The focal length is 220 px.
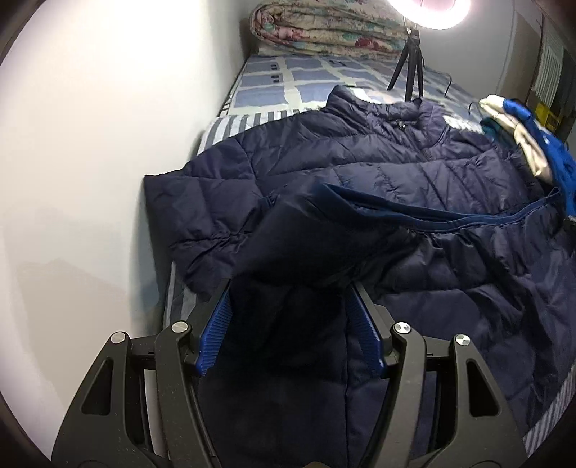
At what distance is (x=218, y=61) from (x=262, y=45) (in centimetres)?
39.4

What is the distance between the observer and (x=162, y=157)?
0.730ft

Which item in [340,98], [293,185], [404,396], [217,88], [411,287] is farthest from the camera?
[217,88]

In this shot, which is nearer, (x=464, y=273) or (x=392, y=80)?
(x=464, y=273)

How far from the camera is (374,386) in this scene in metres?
0.11

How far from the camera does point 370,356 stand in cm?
7.0

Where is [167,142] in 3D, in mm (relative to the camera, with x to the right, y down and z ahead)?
(-149, -110, 233)

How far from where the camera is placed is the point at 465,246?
0.469 feet

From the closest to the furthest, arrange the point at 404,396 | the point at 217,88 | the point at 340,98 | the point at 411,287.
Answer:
the point at 404,396 < the point at 411,287 < the point at 340,98 < the point at 217,88

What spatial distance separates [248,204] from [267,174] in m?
0.05

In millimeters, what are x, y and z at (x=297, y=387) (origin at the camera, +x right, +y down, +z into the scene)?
(7, 94, 111)

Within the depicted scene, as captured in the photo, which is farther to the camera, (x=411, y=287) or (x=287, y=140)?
(x=287, y=140)

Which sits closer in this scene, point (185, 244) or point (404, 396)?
point (404, 396)

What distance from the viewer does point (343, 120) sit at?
0.28 metres

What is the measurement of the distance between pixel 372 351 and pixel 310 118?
0.960 feet

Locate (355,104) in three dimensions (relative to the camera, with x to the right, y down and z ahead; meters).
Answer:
(0.103, -0.191, 0.288)

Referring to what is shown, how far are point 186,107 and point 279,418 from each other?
38.4 centimetres

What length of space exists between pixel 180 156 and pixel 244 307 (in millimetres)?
240

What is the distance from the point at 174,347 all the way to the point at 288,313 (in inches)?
2.84

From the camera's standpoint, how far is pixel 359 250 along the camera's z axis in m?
0.11

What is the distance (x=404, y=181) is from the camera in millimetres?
212

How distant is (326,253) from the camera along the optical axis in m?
0.11

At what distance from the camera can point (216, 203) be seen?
7.02 inches
